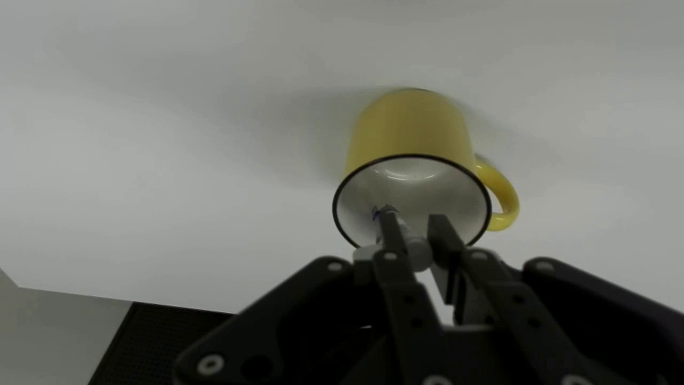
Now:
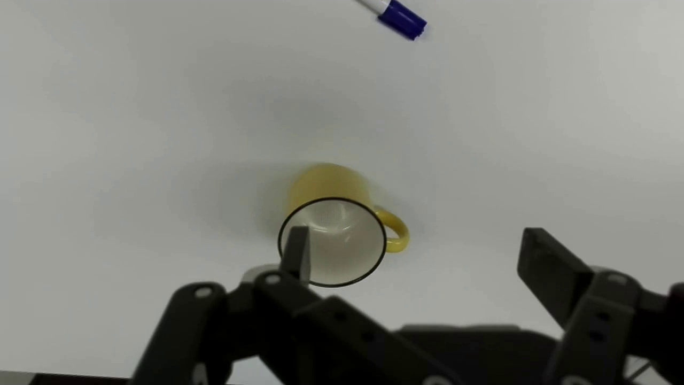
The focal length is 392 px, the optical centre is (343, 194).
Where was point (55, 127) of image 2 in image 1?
[46, 62]
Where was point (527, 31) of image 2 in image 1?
out of view
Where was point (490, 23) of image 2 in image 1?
out of view
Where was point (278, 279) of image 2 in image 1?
on the gripper
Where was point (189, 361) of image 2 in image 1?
on the gripper
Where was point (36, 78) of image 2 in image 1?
out of view
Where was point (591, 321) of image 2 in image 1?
on the gripper
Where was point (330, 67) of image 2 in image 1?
out of view
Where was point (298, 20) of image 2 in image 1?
out of view
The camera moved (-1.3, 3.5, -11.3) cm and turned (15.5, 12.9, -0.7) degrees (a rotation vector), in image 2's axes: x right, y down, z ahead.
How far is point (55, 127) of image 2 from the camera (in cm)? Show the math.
Same point in image 1: (46, 62)
Lens distortion: small
Corrected for the turn = (46, 62) rotated by (-15.5, -12.9, 0.7) degrees = (-96, 152)
Shift in x = -96 - 55 = -151 px
Pixels from centre = -96 - 343 = -439 px
Depth = (focal length · move right - pixels from centre · move ahead) / shift = (392 · (-1.3) - (-439) · (-11.3)) / (-151) = (-509.6 - 4960.7) / (-151) = -5470.3 / (-151) = 36.2 cm
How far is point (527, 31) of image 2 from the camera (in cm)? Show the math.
Same point in image 1: out of view, so can't triangulate
Depth by eye ≈ 35.1 cm
